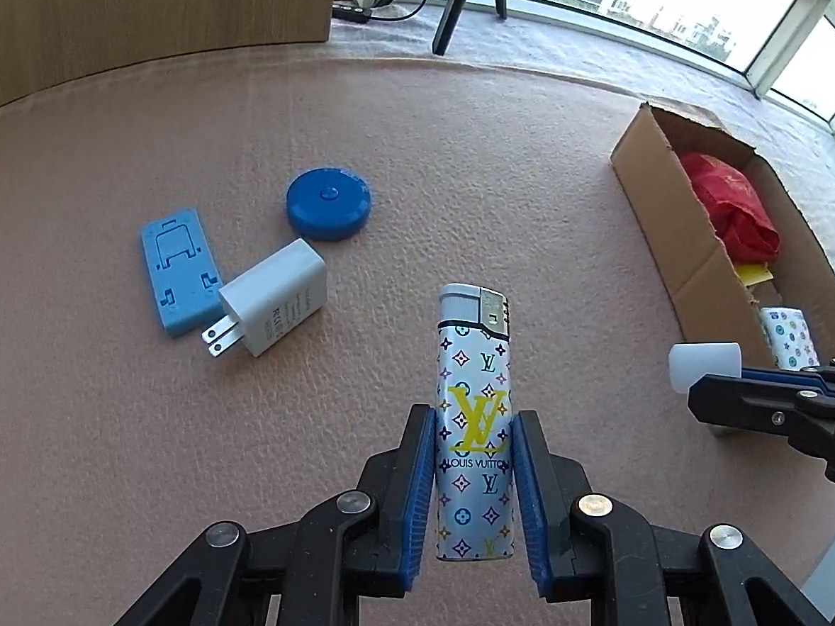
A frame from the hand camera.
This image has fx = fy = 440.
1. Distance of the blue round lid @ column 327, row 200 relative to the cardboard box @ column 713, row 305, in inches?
~9.5 in
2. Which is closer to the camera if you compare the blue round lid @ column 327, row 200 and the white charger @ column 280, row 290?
The white charger
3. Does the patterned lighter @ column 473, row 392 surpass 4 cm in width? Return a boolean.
False
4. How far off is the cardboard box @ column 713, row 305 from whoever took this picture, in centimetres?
~24.4 cm
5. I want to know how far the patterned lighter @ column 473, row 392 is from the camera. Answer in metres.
~0.121 m
